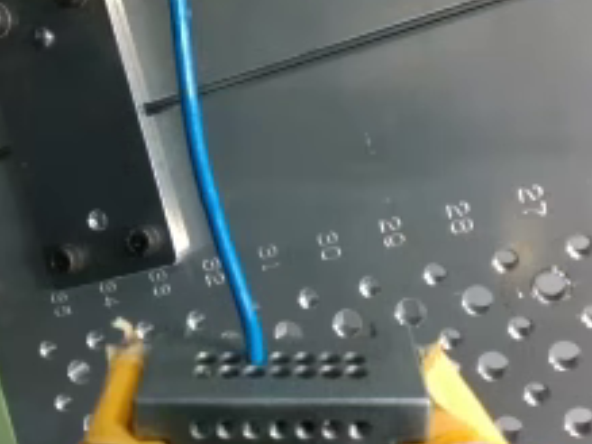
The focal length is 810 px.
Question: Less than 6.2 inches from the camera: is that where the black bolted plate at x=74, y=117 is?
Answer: no

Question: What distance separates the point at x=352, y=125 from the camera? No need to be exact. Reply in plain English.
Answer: The point at x=352, y=125 sits 10 inches from the camera.

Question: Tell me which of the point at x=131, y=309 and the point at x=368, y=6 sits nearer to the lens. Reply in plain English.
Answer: Measured from the camera, the closer of the point at x=131, y=309 and the point at x=368, y=6 is the point at x=368, y=6.

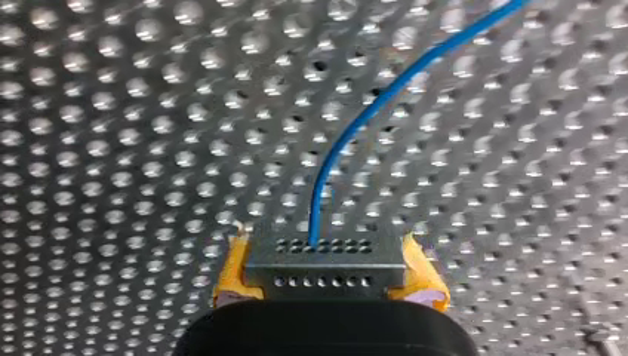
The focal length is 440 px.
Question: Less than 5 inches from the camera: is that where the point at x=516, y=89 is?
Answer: no

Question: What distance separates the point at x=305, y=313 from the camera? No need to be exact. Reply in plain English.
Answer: The point at x=305, y=313 sits 3 inches from the camera.

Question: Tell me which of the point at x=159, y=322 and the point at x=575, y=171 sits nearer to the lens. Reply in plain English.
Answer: Measured from the camera, the closer of the point at x=159, y=322 and the point at x=575, y=171 is the point at x=575, y=171.

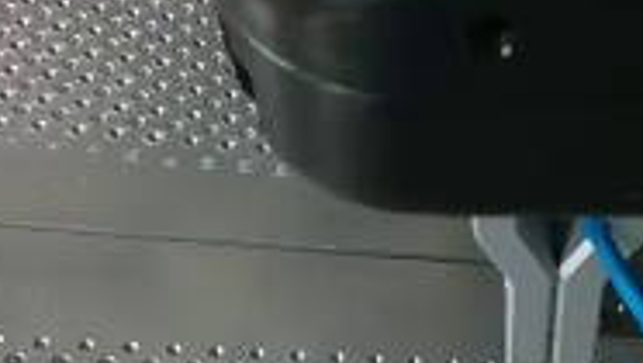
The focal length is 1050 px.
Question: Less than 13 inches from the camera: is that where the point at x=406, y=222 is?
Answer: no

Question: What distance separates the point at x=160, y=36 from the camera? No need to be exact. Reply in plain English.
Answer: The point at x=160, y=36 sits 26 inches from the camera.

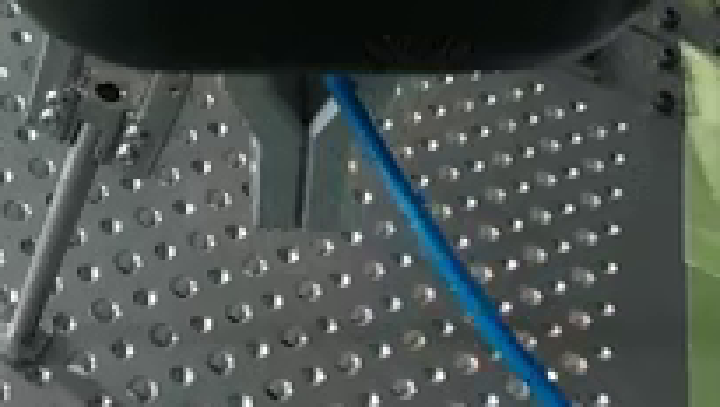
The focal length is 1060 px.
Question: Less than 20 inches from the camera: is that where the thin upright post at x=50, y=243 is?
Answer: yes

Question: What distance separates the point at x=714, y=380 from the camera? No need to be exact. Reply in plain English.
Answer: The point at x=714, y=380 sits 17 inches from the camera.

